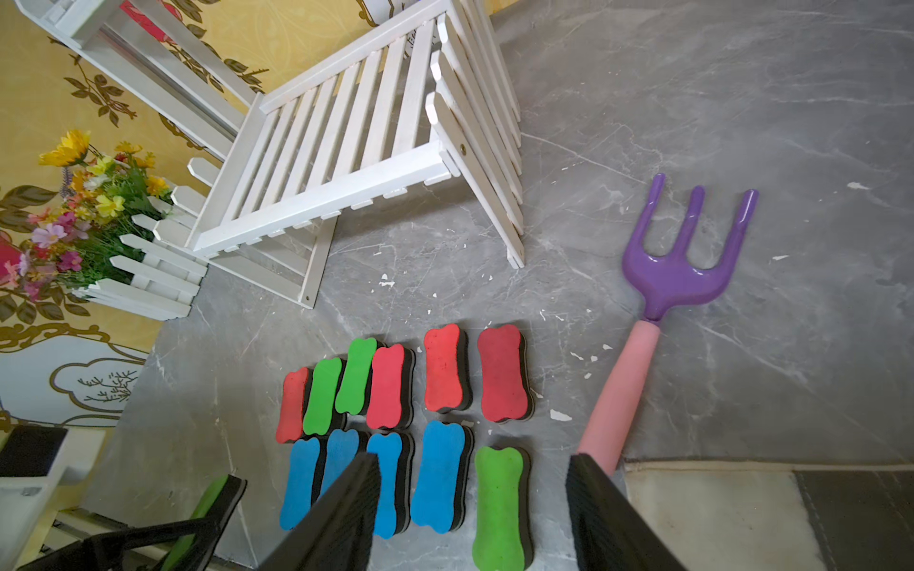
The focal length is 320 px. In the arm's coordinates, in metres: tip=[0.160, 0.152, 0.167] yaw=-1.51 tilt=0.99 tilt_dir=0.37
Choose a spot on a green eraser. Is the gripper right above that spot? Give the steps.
Green eraser: pixel (502, 546)
Going straight down, the gripper lands at: (565, 464)
Gap right in the picture ≈ -0.042 m
Gap up in the picture ≈ -0.045 m
Picture right, in the arm's axes = (cos(yaw), sin(yaw)) = (cos(-1.51), sin(-1.51)) = (0.061, -0.998)
Picture up, in the arm's axes = (-sin(yaw), cos(yaw)) = (0.998, 0.061)
Move = gap right * picture right + gap up * picture up = -0.042 * (0.061, -0.998) + (-0.045) * (0.998, 0.061) = (-0.047, 0.039) m
New position = tip + move = (0.160, 0.152) + (-0.047, 0.039) = (0.113, 0.191) m
Distance to move = sqrt((-0.047)^2 + 0.039^2) = 0.061 m
Lined up (within 0.02 m)? 0.061 >= 0.02, so no
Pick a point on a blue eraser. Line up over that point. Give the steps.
Blue eraser: pixel (436, 498)
Going straight down, the gripper lands at: (565, 464)
Gap right in the picture ≈ -0.094 m
Gap up in the picture ≈ -0.022 m
Picture right, in the arm's axes = (cos(yaw), sin(yaw)) = (cos(-1.51), sin(-1.51)) = (0.061, -0.998)
Picture up, in the arm's axes = (-sin(yaw), cos(yaw)) = (0.998, 0.061)
Move = gap right * picture right + gap up * picture up = -0.094 * (0.061, -0.998) + (-0.022) * (0.998, 0.061) = (-0.028, 0.092) m
New position = tip + move = (0.160, 0.152) + (-0.028, 0.092) = (0.132, 0.244) m
Distance to move = sqrt((-0.028)^2 + 0.092^2) = 0.096 m
Already lined up (within 0.02 m)? 0.096 >= 0.02, so no
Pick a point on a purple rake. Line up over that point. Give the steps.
Purple rake: pixel (671, 284)
Going straight down, the gripper lands at: (565, 464)
Gap right in the picture ≈ 0.092 m
Gap up in the picture ≈ 0.112 m
Picture right, in the arm's axes = (cos(yaw), sin(yaw)) = (cos(-1.51), sin(-1.51)) = (0.061, -0.998)
Picture up, in the arm's axes = (-sin(yaw), cos(yaw)) = (0.998, 0.061)
Move = gap right * picture right + gap up * picture up = 0.092 * (0.061, -0.998) + 0.112 * (0.998, 0.061) = (0.117, -0.085) m
New position = tip + move = (0.160, 0.152) + (0.117, -0.085) = (0.277, 0.067) m
Distance to move = sqrt(0.117^2 + (-0.085)^2) = 0.145 m
Already lined up (within 0.02 m)? 0.145 >= 0.02, so no
